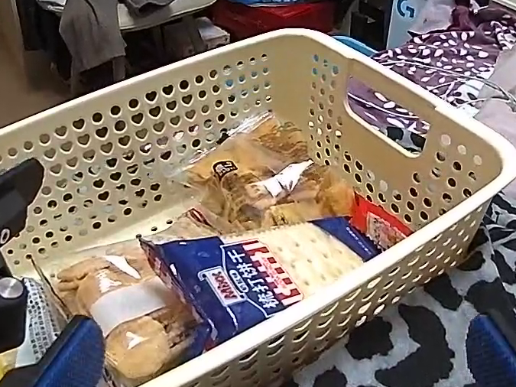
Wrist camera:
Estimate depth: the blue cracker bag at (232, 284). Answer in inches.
Around 6.8 inches

